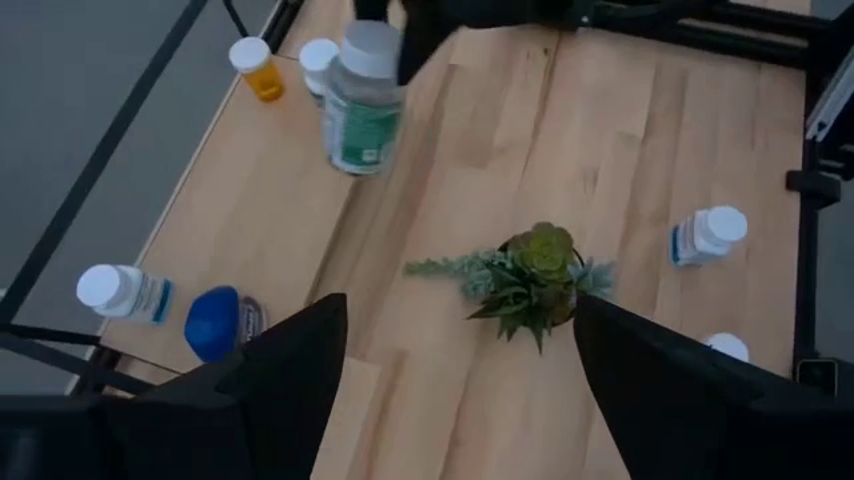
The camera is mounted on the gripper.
Wrist image vertical direction from the gripper's centerline for the white cap near x=370, y=51: up
lateral gap from the fingertips to the white cap near x=370, y=51: 0.05 metres to the left
